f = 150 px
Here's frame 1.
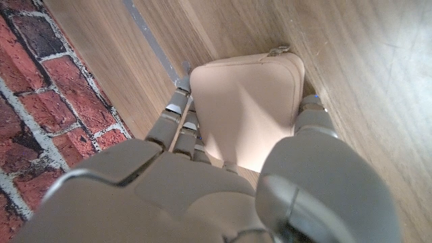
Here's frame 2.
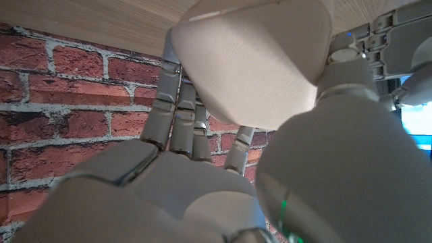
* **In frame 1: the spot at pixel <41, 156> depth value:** 0.300 m
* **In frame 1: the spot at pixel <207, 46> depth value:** 0.175 m
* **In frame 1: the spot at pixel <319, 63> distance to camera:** 0.127 m
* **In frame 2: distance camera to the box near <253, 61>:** 0.089 m
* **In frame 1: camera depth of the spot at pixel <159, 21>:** 0.197 m
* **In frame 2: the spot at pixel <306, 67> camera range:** 0.080 m
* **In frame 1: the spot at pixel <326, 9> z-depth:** 0.111 m
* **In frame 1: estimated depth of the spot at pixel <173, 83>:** 0.233 m
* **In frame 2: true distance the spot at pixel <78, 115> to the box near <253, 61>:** 0.426 m
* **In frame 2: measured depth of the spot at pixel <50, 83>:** 0.324 m
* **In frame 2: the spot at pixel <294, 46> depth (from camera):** 0.076 m
